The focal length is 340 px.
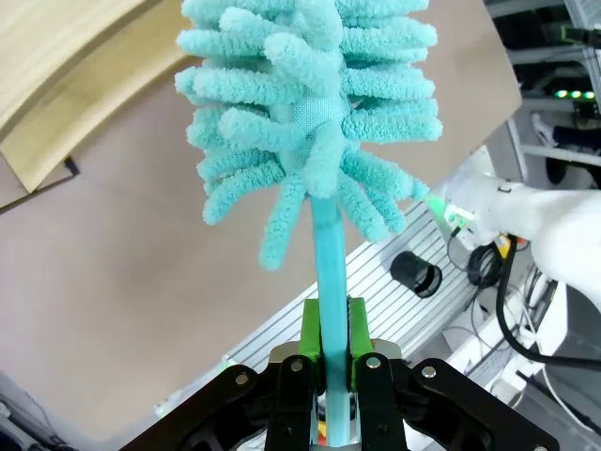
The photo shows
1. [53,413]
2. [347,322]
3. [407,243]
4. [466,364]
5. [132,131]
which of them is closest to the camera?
[347,322]

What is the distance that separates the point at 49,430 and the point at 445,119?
1020 mm

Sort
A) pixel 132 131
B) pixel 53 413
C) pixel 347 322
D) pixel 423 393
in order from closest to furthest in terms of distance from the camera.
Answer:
pixel 423 393
pixel 347 322
pixel 132 131
pixel 53 413

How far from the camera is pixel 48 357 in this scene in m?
0.450

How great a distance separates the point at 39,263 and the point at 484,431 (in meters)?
0.564

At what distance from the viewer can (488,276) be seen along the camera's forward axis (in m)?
0.914

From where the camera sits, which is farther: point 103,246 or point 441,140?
point 441,140

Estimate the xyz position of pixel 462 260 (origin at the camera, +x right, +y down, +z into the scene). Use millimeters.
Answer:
(447, 83, 875)

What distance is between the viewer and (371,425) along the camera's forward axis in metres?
0.084

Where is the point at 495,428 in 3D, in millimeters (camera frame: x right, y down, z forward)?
(56, 58, 76)

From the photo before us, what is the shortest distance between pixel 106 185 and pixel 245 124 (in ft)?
1.351

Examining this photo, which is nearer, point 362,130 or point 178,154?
point 362,130

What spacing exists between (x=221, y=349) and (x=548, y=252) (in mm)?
599

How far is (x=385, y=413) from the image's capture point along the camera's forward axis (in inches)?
3.46

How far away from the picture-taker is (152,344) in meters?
0.509

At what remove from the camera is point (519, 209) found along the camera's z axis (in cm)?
60.4

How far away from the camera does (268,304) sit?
55.7 cm

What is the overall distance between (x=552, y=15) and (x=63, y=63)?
2601 mm

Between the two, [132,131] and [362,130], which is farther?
[132,131]

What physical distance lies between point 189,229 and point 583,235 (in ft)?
2.145

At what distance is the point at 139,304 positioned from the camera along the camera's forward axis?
485 mm

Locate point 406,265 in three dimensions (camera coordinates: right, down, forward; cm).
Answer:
(24.3, 8.1, 76.6)

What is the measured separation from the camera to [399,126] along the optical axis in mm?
114
